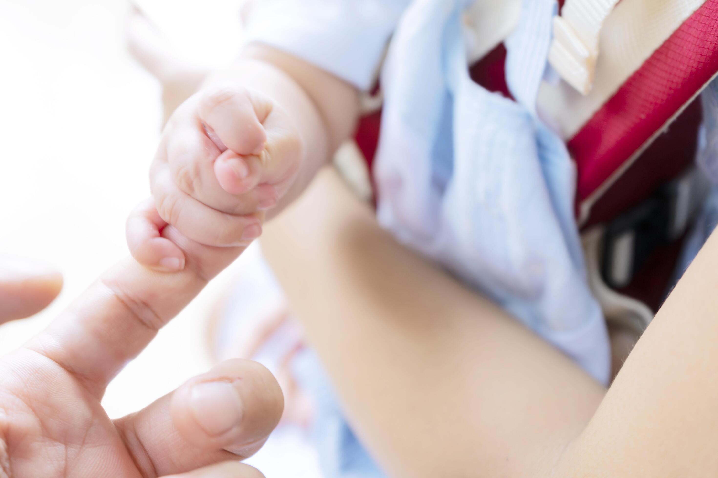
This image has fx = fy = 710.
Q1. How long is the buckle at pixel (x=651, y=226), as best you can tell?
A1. 65 mm

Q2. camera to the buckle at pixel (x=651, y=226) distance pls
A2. 333 mm

